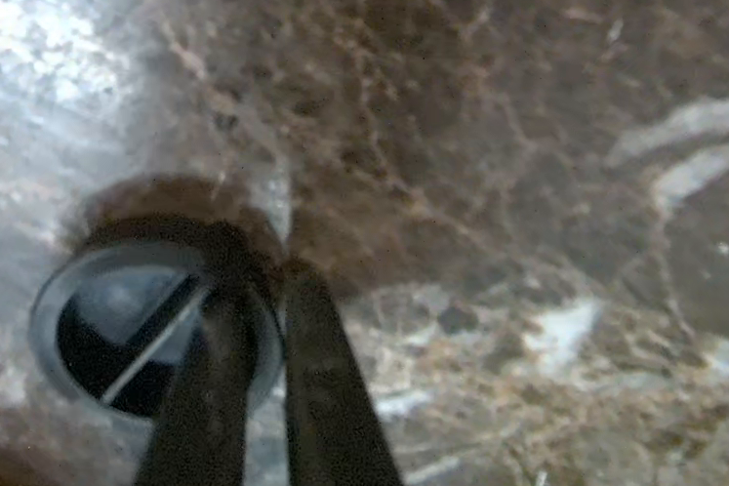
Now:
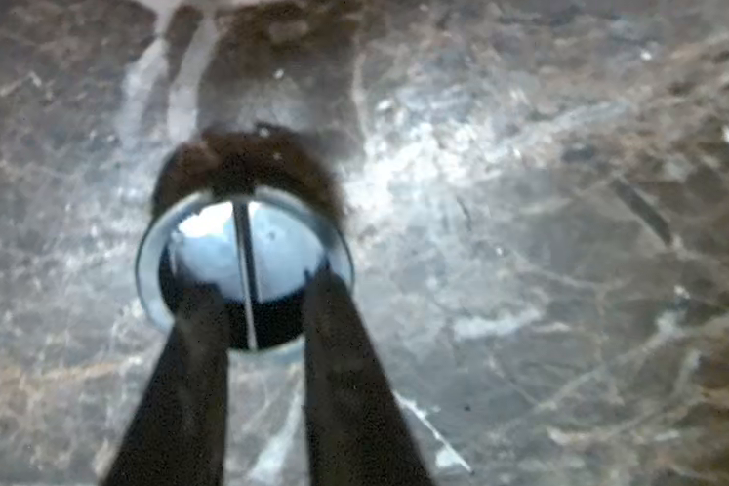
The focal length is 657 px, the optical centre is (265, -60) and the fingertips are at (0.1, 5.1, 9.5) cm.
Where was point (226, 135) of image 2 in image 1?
[693, 226]
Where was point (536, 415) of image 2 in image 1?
out of view
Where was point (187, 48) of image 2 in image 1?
out of view
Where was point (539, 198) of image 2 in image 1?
out of view
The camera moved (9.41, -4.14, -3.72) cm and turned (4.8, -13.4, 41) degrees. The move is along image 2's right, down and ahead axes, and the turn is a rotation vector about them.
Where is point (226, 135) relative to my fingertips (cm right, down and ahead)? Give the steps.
Same point in image 1: (693, 226)
Lens distortion: small
Corrected for the turn = (693, 226) rotated by (-4.8, 13.4, -41) degrees = (1099, -148)
Disparity in x = 1099 - 226 = 873 px
Pixels from centre = 1099 - 265 = 834 px
Depth = (focal length · move right - pixels from centre · move ahead) / disparity = (657 · 9.41 - 834 · (-3.72)) / 873 = (6182.37 - (-3102.48)) / 873 = 9284.85 / 873 = 10.6 cm
Right of the camera ≈ -0.6 cm
Down from the camera ≈ 2.9 cm
Offset = (right, down, depth) - fingertips = (-0.6, 2.9, 10.6) - (0.1, 5.1, 9.5) = (-0.7, -2.2, 1.1) cm
Would closing now pinch that exact spot? no
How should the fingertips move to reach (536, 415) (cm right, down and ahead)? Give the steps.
Same point in image 1: out of view, so can't triangulate
Depth ≈ 12.4 cm
Right of the camera ≈ 5.1 cm
Down from the camera ≈ 8.4 cm
Offset = (right, down, depth) - fingertips = (5.1, 8.4, 12.4) - (0.1, 5.1, 9.5) = (5.0, 3.3, 2.9) cm
Would closing now pinch that exact spot? no
